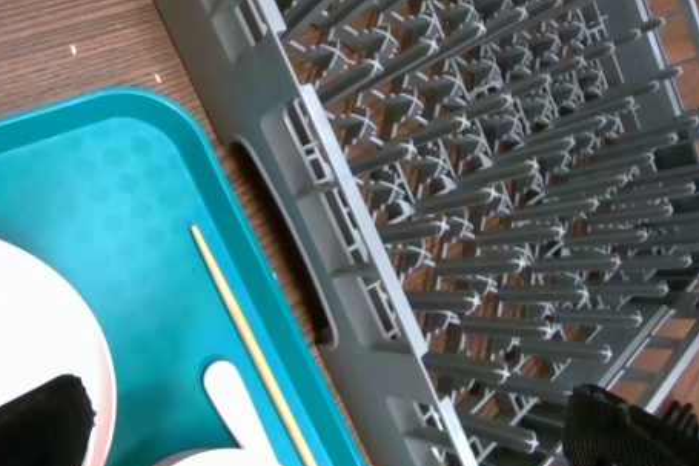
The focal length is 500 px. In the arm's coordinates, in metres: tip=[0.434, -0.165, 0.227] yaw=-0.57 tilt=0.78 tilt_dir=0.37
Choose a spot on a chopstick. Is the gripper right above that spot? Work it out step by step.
Chopstick: at (258, 363)
Spot straight below the gripper: (128, 333)
Error right in the image ≈ 0.082 m
Error up in the image ≈ -0.020 m
Image right, in the arm's axes = (cos(yaw), sin(yaw)) = (cos(-0.57), sin(-0.57)) = (0.842, -0.540)
Image up, in the arm's axes = (-sin(yaw), cos(yaw)) = (0.540, 0.842)
Move = error right × image right + error up × image up = 0.082 × (0.842, -0.540) + (-0.020) × (0.540, 0.842) = (0.058, -0.061) m
Target = tip + move = (0.434, -0.165) + (0.058, -0.061) = (0.492, -0.226) m
Distance to move = √(0.058² + (-0.061)²) = 0.084 m
Lined up (within 0.02 m)? 0.084 ≥ 0.02, so no
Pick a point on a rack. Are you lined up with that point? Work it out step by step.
Rack: at (512, 149)
Spot straight below the gripper: (128, 333)
Error right in the image ≈ 0.313 m
Error up in the image ≈ 0.157 m
Image right, in the arm's axes = (cos(yaw), sin(yaw)) = (cos(-0.57), sin(-0.57)) = (0.842, -0.540)
Image up, in the arm's axes = (-sin(yaw), cos(yaw)) = (0.540, 0.842)
Move = error right × image right + error up × image up = 0.313 × (0.842, -0.540) + 0.157 × (0.540, 0.842) = (0.348, -0.037) m
Target = tip + move = (0.434, -0.165) + (0.348, -0.037) = (0.782, -0.202) m
Distance to move = √(0.348² + (-0.037)²) = 0.350 m
Lined up (within 0.02 m)? 0.350 ≥ 0.02, so no
